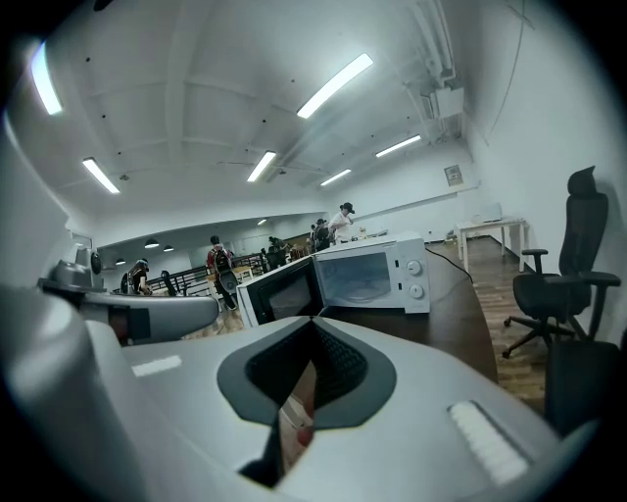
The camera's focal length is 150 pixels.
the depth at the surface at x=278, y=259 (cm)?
I'd say 396.7cm.
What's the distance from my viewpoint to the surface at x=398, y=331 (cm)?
Maybe 37.2cm.
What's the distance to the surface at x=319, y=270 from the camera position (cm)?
Estimated at 64.1cm.
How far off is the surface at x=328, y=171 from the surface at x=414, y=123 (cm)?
Roughly 314.9cm.
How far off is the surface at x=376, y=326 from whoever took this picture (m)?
Approximately 0.434m.
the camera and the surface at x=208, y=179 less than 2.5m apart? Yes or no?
No.
